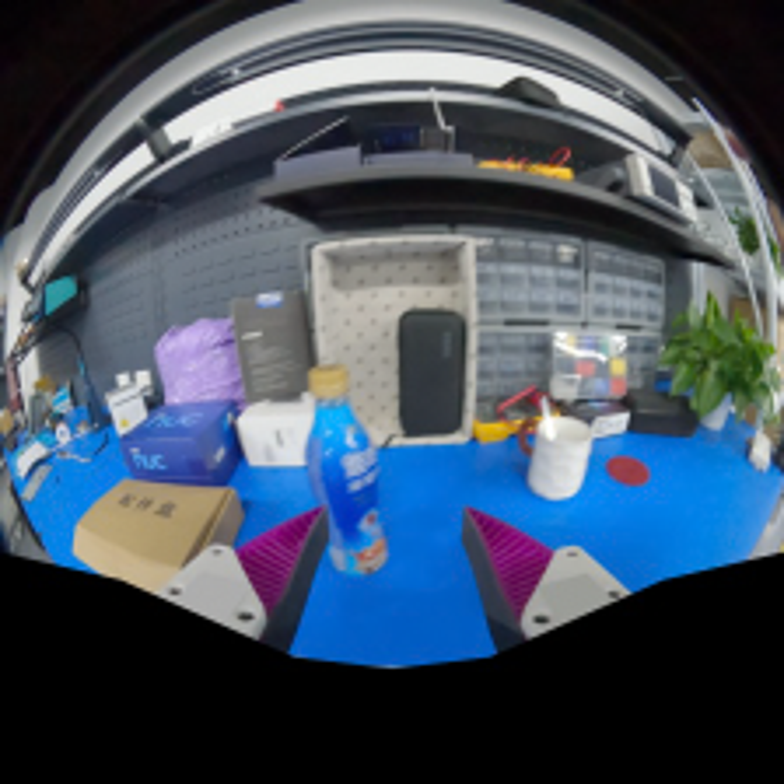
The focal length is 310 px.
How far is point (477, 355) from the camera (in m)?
0.568
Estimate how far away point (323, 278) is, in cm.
45.1
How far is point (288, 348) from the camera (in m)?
0.513
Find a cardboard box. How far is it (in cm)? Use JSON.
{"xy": [155, 526], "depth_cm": 23.3}
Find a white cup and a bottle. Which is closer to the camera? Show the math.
White cup: at (561, 456), depth ≈ 33.1 cm
Bottle: at (344, 481), depth ≈ 22.6 cm
Depths: 22.6 < 33.1
Answer: bottle
